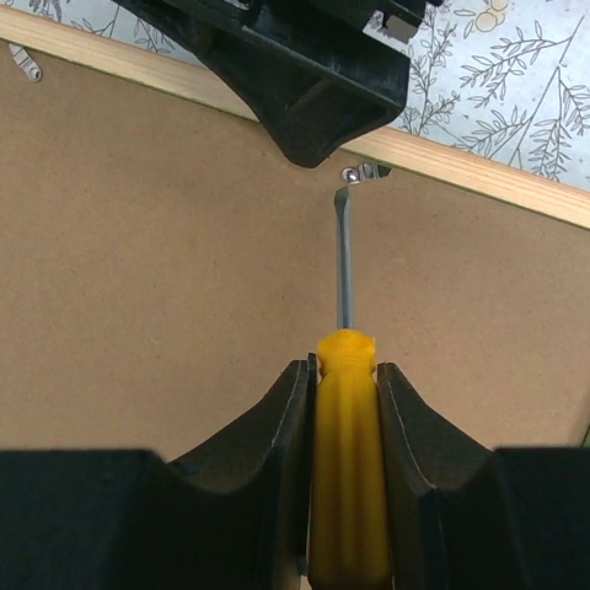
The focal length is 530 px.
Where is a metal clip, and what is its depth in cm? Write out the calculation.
Position in the image: (370, 171)
Opposite edges: (342, 177), (388, 167)
Size in the image = √((388 − 342)² + (177 − 167)²) = 47 px
True size ≈ 2.3 cm
Depth = focal length × true size ÷ size in the image = 530 × 2.3 ÷ 47 = 25.9 cm
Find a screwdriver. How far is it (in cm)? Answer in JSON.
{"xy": [348, 556], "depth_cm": 9.8}
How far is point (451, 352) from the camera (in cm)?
25.5
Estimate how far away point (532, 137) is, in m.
0.248
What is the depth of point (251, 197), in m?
0.256
